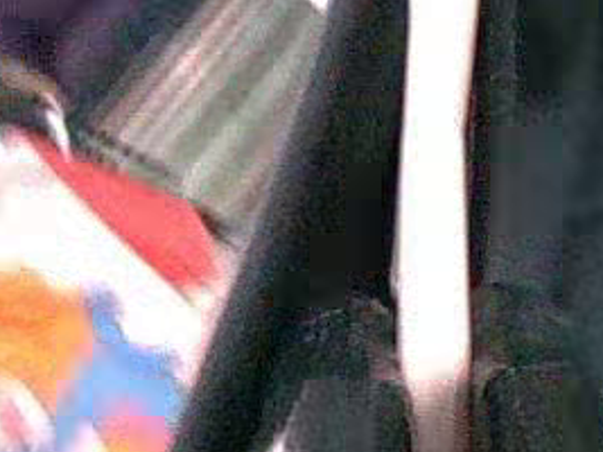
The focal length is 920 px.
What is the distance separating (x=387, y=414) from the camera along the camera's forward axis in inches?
2.72

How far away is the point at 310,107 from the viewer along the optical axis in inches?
3.91

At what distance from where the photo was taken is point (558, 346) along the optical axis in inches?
3.00

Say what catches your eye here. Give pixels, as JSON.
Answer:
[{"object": "hanger", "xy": [441, 68]}]

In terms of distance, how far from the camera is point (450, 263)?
0.081 m

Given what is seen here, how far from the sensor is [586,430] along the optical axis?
2.60 inches

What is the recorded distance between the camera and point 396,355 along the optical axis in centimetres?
7.7
